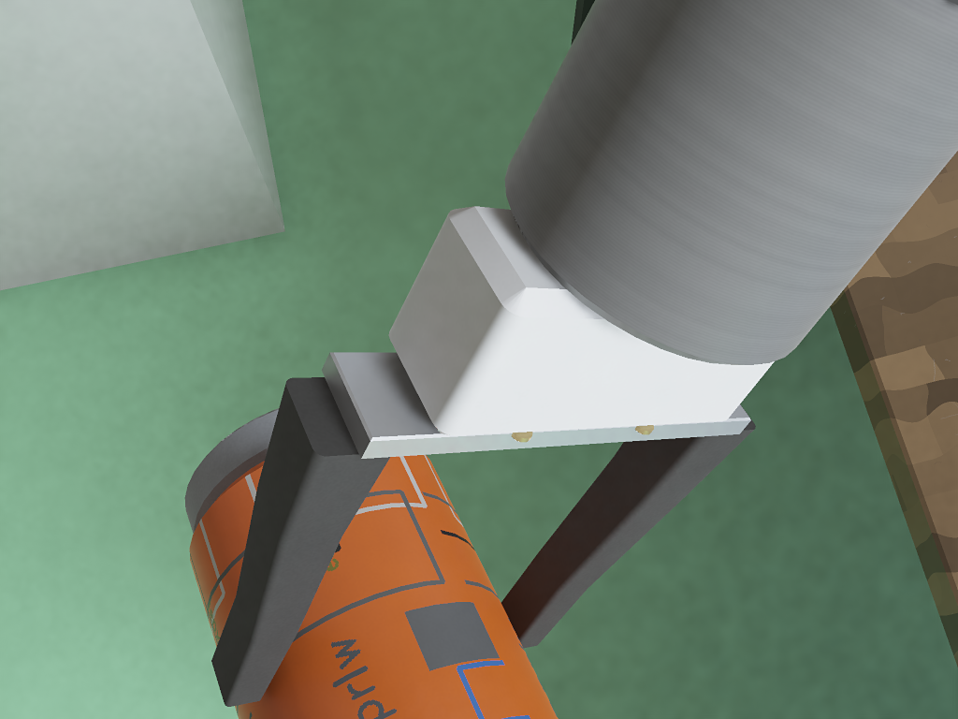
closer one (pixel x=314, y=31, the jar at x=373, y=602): The jar at x=373, y=602
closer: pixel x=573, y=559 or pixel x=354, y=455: Pixel x=354, y=455
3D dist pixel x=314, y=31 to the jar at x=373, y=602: 150 centimetres
